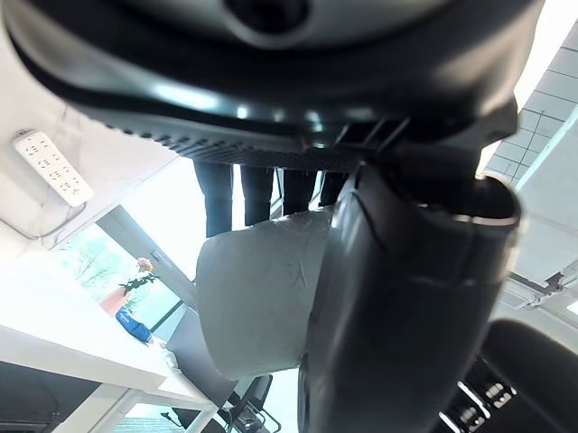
Depth estimate for the spot at (353, 387), please.
Answer:
~6.1 cm
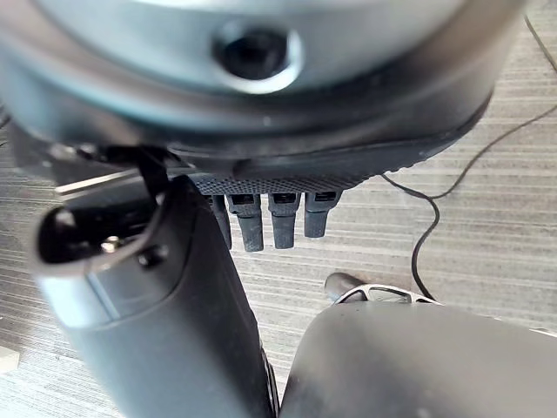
Depth estimate for the spot at (459, 372), please.
Answer:
~9.6 cm
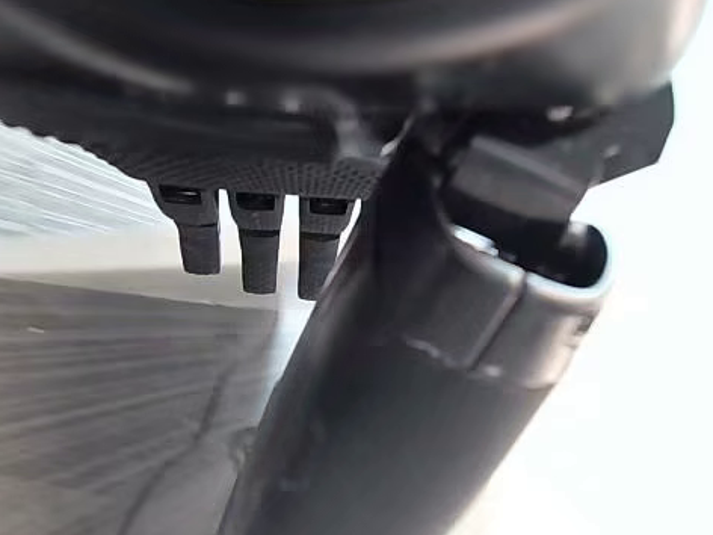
Depth estimate for the spot at (333, 534), please.
Answer:
~7.6 cm
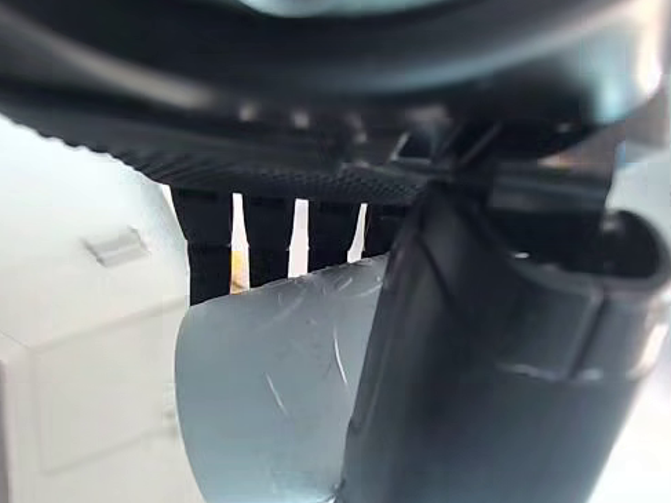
Depth estimate for the spot at (484, 356), please.
Answer:
~5.2 cm
